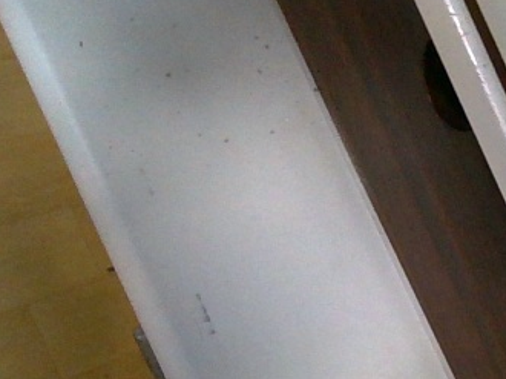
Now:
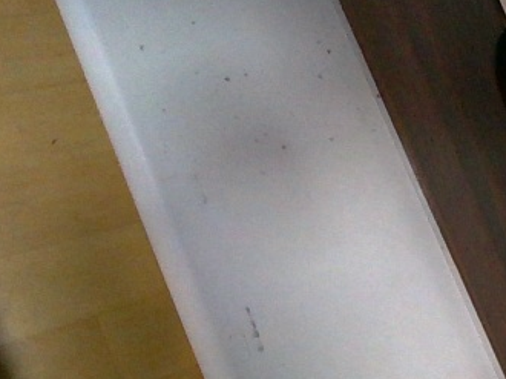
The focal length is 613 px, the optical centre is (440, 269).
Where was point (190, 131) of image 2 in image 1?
[134, 126]
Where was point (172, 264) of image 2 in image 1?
[123, 255]
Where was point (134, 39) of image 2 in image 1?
[73, 36]
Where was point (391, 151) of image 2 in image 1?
[330, 142]
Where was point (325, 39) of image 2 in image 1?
[263, 35]
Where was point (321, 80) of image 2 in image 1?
[260, 75]
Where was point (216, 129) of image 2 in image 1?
[160, 124]
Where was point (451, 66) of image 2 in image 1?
[384, 67]
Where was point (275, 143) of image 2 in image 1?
[218, 137]
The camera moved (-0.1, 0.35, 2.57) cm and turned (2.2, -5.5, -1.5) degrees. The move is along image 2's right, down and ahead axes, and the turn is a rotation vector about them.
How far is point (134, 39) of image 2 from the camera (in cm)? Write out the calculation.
Match in image 1: (73, 36)
Lens distortion: small
Corrected for the turn = (73, 36) rotated by (-2.2, 5.5, 1.5) degrees = (158, 65)
Disparity in y = 65 − 39 = 26 px
Pixels from centre = 65 − 269 = -204 px
Depth = (focal length × move down − pixels from centre × move ahead) / disparity = (613 × 0.35 − (-204) × 2.57) / 26 = (214.55 − (-524.28)) / 26 = 738.83 / 26 = 28.4 cm
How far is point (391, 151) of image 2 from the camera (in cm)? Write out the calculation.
Match in image 1: (330, 142)
Lens distortion: small
Corrected for the turn = (330, 142) rotated by (-2.2, 5.5, 1.5) degrees = (393, 166)
Disparity in y = 166 − 151 = 15 px
Pixels from centre = 166 − 269 = -103 px
Depth = (focal length × move down − pixels from centre × move ahead) / disparity = (613 × 0.35 − (-103) × 2.57) / 15 = (214.55 − (-264.71)) / 15 = 479.26 / 15 = 32.0 cm
